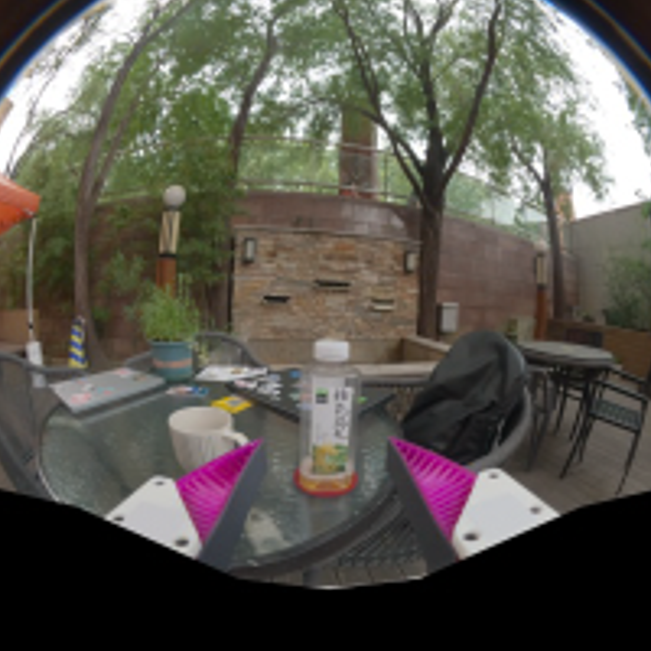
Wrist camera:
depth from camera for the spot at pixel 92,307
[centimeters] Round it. Around 254 centimeters
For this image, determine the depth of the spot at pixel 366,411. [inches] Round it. Around 22 inches
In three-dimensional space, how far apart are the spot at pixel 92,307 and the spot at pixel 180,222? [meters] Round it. Around 1.53 meters
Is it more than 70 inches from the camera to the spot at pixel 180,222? Yes
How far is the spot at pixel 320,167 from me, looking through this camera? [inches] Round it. Around 133 inches
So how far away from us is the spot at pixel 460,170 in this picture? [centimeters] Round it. Around 350 centimeters
